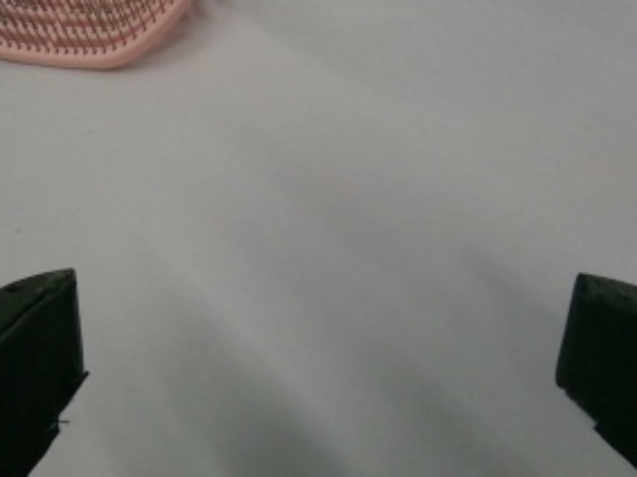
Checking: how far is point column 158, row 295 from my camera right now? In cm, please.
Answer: About 14.6 centimetres.
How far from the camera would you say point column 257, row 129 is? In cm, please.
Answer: About 17.9 centimetres.
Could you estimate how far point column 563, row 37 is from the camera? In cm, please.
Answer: About 19.6 centimetres.
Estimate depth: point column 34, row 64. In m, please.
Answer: About 0.205 metres.
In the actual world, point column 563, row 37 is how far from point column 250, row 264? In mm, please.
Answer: About 148 millimetres.
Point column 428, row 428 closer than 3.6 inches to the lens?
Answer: No.
